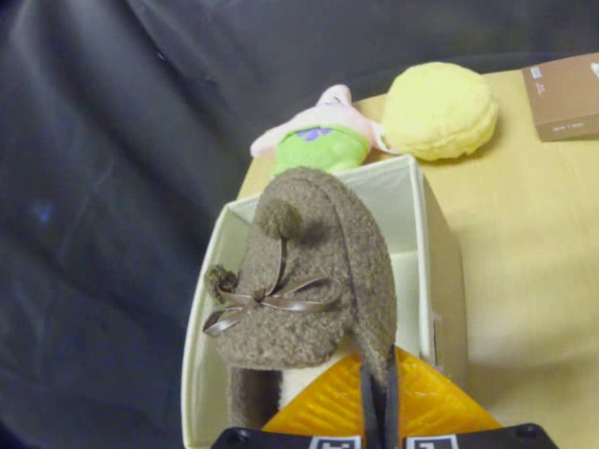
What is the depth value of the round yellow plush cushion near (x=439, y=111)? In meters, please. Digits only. 0.32
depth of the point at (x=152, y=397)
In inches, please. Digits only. 24
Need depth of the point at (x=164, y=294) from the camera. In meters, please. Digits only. 0.74
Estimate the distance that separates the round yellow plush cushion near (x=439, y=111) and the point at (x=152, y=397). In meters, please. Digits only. 0.91
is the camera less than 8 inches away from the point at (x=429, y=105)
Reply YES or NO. NO.
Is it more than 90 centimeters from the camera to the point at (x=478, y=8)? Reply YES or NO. NO.
